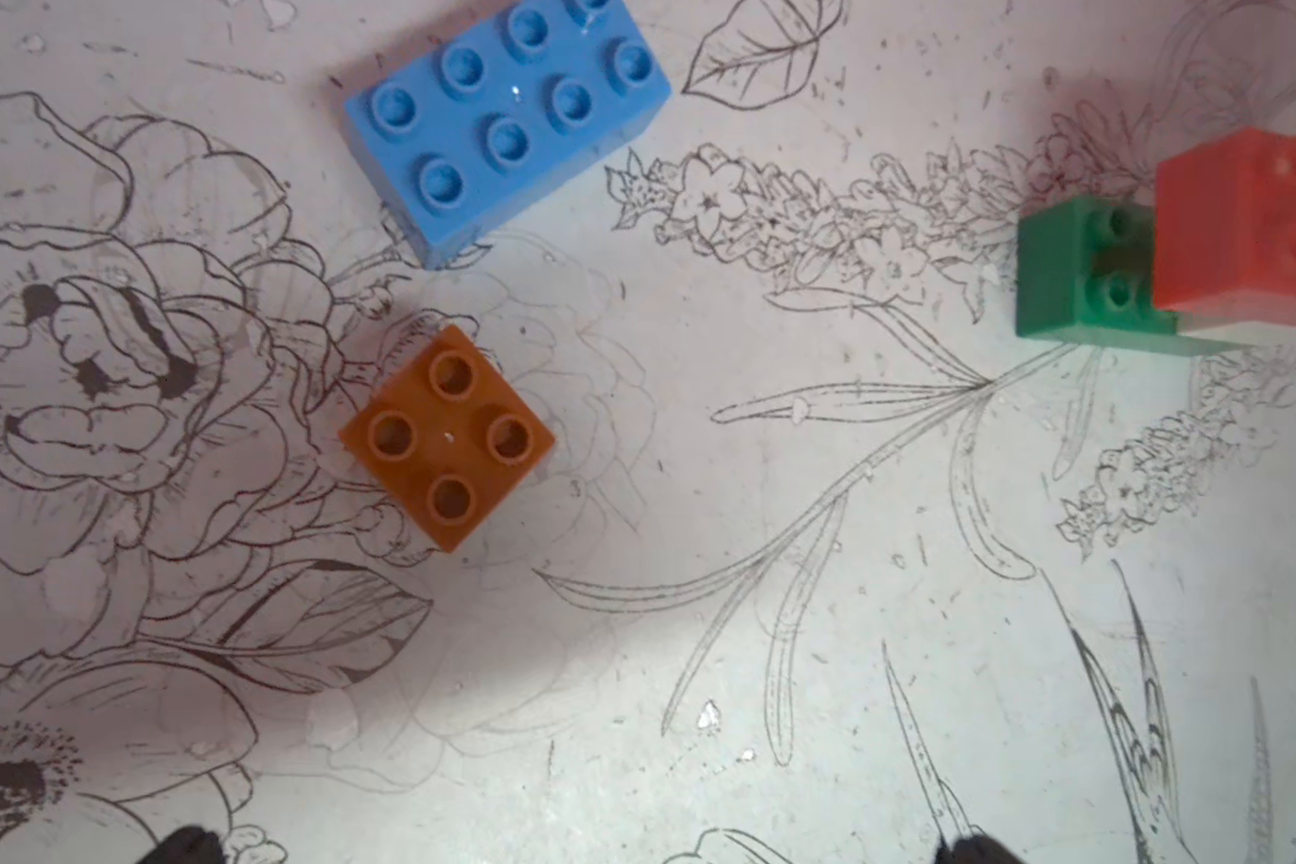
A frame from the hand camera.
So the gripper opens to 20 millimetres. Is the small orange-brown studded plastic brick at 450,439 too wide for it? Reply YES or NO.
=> YES
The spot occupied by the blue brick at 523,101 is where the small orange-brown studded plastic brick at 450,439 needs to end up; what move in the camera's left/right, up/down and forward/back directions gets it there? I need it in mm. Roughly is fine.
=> 14 millimetres to the right, 67 millimetres up, 6 millimetres forward
